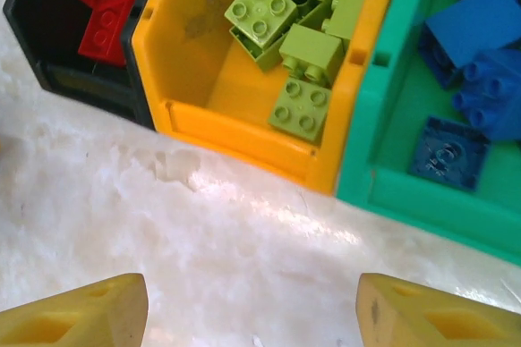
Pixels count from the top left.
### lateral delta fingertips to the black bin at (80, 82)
Just about 5 inches to the left.

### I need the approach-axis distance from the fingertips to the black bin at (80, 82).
7 inches more.

